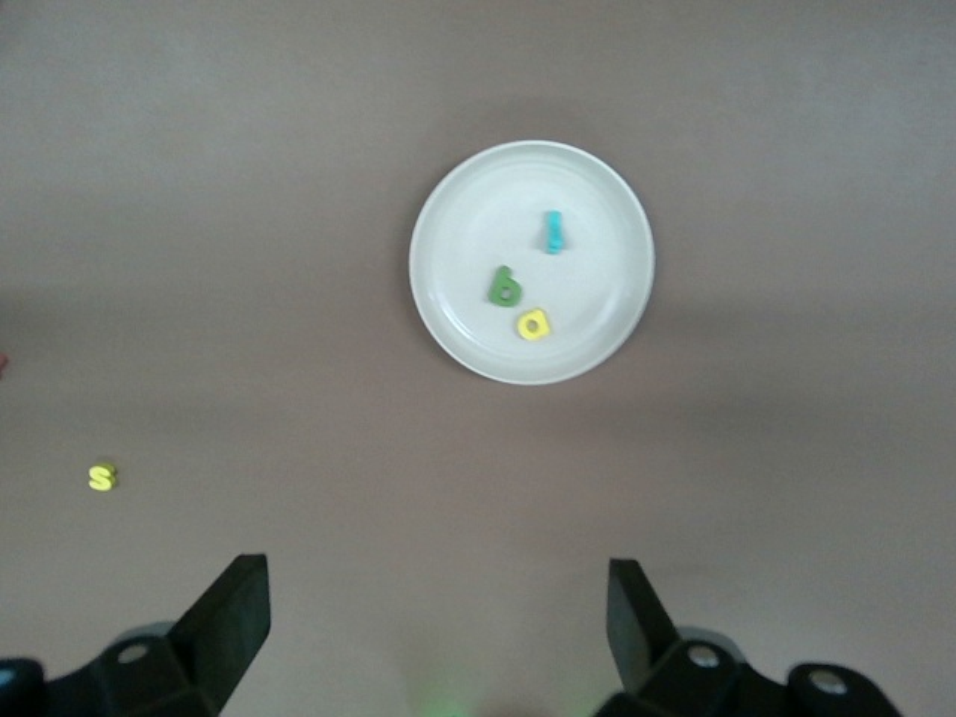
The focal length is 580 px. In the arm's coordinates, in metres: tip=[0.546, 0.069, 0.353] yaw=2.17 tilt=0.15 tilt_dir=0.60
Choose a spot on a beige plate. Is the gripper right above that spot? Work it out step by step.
Beige plate: pixel (448, 321)
Spot straight below the gripper: (464, 323)
Offset right in the image ≈ -0.013 m
Offset up in the image ≈ 0.003 m
Image right, in the arm's axes = (cos(yaw), sin(yaw)) = (cos(2.17), sin(2.17)) = (-0.564, 0.826)
Image up, in the arm's axes = (-sin(yaw), cos(yaw)) = (-0.826, -0.564)
Move = offset right × image right + offset up × image up = -0.013 × (-0.564, 0.826) + 0.003 × (-0.826, -0.564) = (0.005, -0.012) m
Target = tip + move = (0.546, 0.069) + (0.005, -0.012) = (0.551, 0.057) m
Length of the move = √(0.005² + (-0.012)²) = 0.013 m
Lined up (within 0.02 m)? 0.013 < 0.02, so yes
